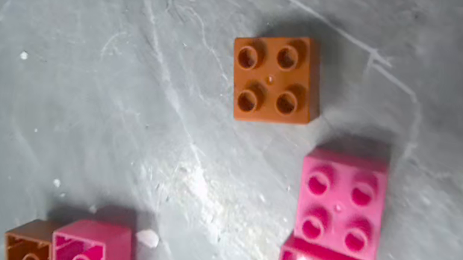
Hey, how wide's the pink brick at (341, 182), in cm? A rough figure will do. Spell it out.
three centimetres

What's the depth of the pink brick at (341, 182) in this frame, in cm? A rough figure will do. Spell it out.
fifteen centimetres

